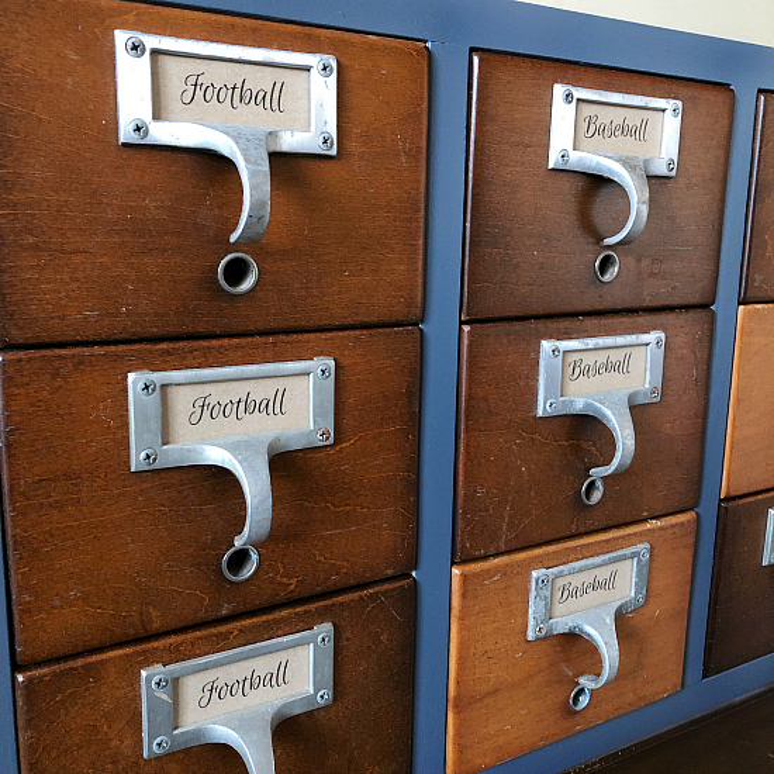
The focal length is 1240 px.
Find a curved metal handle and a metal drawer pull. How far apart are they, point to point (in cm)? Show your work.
Curved metal handle: pixel (629, 185), depth ≈ 51.3 cm
Metal drawer pull: pixel (225, 106), depth ≈ 44.1 cm
Gap in the image plane ≈ 15.9 cm
Depth gap = 51.3 - 44.1 = 7.2 cm
Total distance = sqrt(gap in the image plane^2 + depth gap^2) = sqrt(15.9^2 + 7.2^2) = 17.5 cm
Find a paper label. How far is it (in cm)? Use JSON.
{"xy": [230, 93], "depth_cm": 44.1}
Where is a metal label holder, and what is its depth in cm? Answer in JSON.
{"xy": [232, 448], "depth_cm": 45.6}
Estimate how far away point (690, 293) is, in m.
0.583
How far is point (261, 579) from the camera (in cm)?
48.4
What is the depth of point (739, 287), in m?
0.602
